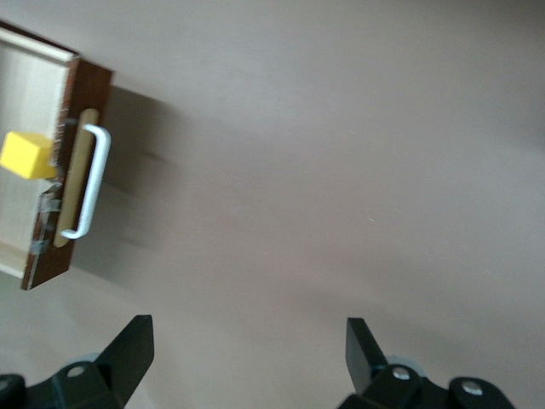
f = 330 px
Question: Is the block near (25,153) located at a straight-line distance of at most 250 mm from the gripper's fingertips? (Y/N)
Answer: N

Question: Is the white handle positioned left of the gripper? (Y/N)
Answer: Y

